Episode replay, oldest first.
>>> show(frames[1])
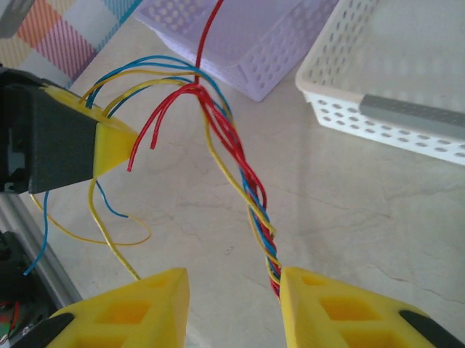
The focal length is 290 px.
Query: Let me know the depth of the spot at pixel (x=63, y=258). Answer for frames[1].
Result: 40.3 cm
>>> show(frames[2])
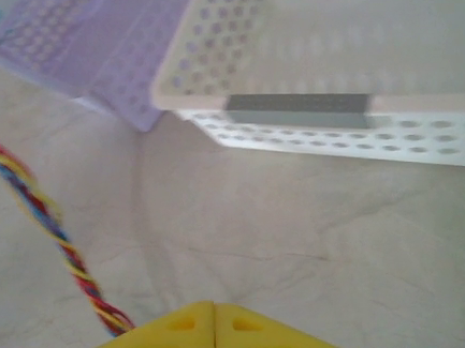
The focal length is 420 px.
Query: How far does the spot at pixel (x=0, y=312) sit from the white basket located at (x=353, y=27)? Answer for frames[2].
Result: 39.3 cm
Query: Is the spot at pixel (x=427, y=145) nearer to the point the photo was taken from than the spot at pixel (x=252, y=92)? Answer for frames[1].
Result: yes
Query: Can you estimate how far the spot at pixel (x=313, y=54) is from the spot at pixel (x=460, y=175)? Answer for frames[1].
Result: 16.7 cm
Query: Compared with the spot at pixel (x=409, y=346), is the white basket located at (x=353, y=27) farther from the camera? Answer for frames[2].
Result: yes
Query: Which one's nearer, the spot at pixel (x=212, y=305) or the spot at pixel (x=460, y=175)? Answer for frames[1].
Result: the spot at pixel (x=460, y=175)
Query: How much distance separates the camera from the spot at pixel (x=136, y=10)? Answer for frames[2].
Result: 49.2 cm
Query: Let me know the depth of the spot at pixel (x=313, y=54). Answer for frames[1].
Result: 26.1 cm
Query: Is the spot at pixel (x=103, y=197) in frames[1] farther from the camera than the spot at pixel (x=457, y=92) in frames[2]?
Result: yes
